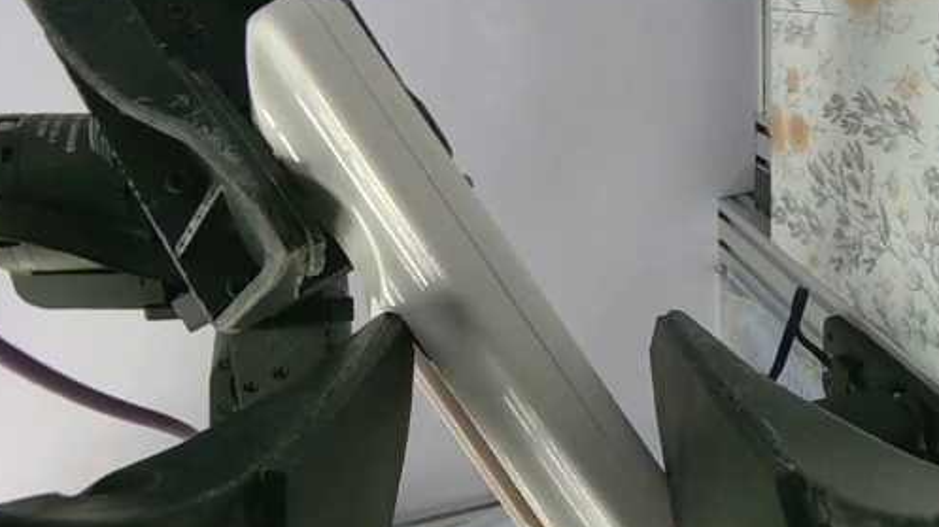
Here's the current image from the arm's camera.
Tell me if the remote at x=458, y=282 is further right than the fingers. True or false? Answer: False
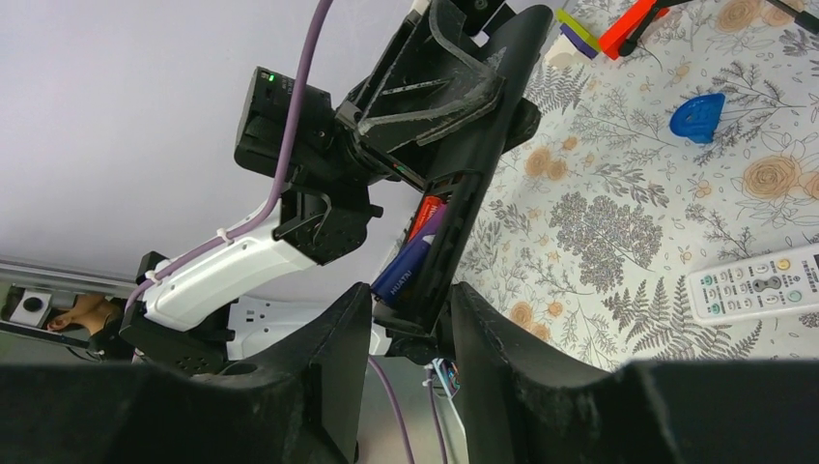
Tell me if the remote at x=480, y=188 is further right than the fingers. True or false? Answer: True
